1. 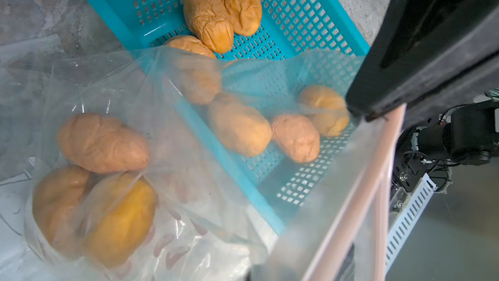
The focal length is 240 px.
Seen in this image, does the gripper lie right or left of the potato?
right
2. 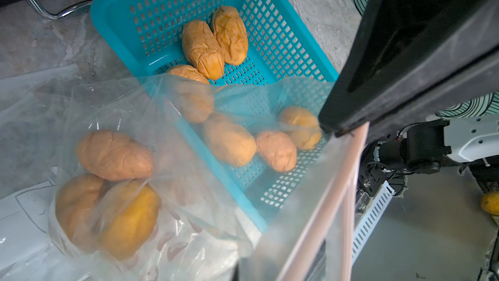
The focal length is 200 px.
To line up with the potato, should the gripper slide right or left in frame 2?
left
